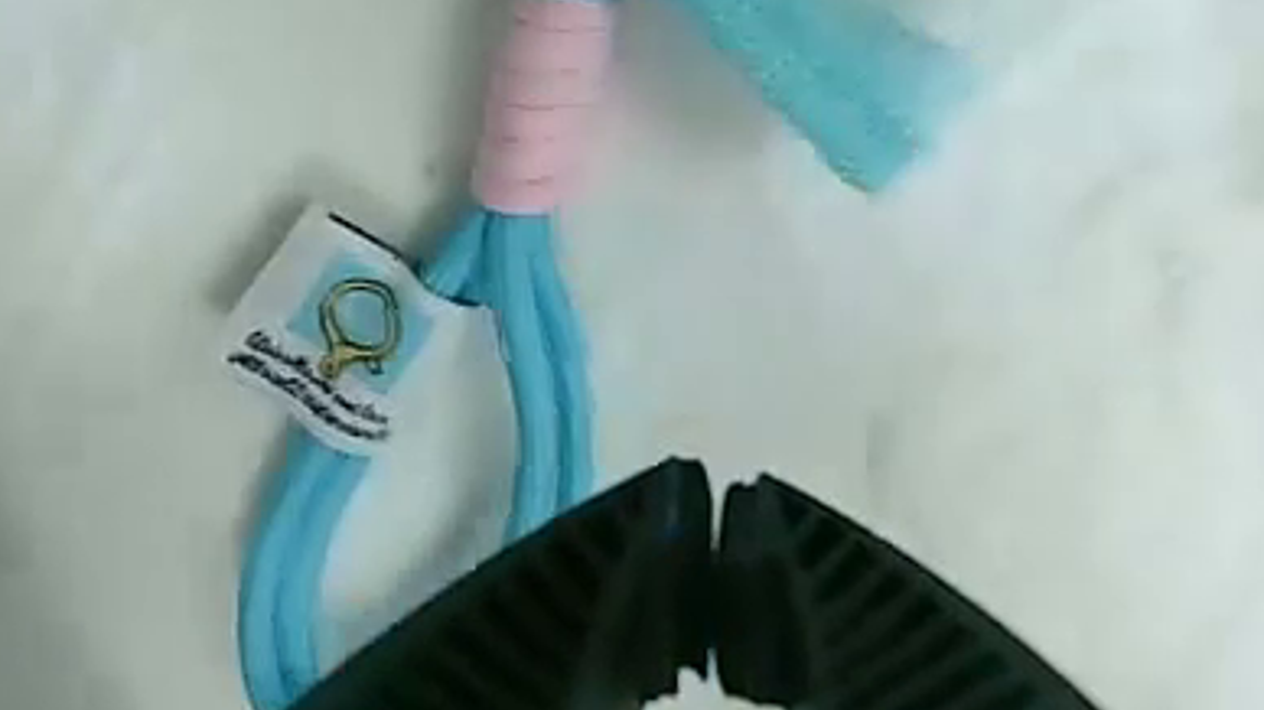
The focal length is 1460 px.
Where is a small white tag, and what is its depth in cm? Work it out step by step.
Pixel: (324, 333)
Edge pixels: (285, 409), (398, 258)
Apparent size = √((398 - 285)² + (409 - 258)²) = 189 px
Actual size ≈ 2.8 cm
Distance = focal length · actual size / apparent size = 1460 · 2.8 / 189 = 21.6 cm
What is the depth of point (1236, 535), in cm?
21.0
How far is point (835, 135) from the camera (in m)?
0.189
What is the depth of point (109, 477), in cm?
22.3
